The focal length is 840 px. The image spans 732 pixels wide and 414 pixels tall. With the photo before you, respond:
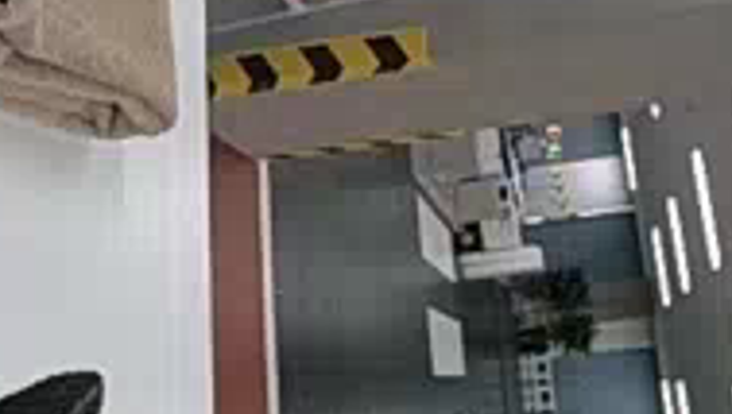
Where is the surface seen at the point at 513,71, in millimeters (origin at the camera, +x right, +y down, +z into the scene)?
(444, -409, 2481)

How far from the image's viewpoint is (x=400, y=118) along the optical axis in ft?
9.202

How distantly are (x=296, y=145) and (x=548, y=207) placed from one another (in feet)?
24.968

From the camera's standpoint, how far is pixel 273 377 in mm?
3307

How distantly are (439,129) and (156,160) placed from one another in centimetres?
238.6

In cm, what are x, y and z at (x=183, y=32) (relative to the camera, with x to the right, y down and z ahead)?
(-14.7, -14.3, 69.0)

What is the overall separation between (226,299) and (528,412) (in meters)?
8.256

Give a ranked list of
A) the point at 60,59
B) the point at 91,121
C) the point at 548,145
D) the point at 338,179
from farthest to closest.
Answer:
1. the point at 548,145
2. the point at 338,179
3. the point at 91,121
4. the point at 60,59

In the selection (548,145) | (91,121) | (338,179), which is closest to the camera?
(91,121)

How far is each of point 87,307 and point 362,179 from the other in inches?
182.32

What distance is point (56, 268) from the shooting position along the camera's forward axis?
1.606ft

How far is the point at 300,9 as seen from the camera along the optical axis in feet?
7.588

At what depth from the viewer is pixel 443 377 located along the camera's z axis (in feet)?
23.390

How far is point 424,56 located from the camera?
233.1cm

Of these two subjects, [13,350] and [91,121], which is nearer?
[13,350]

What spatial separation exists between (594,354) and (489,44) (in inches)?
349.07

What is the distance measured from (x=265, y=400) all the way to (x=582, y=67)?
1.704 metres

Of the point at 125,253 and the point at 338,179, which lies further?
the point at 338,179

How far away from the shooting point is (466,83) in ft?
8.280

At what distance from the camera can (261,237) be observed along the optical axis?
10.986ft

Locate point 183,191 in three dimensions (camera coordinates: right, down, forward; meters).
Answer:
(-0.138, -0.013, 0.661)

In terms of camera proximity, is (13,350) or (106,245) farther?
(106,245)

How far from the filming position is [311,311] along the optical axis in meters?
3.872
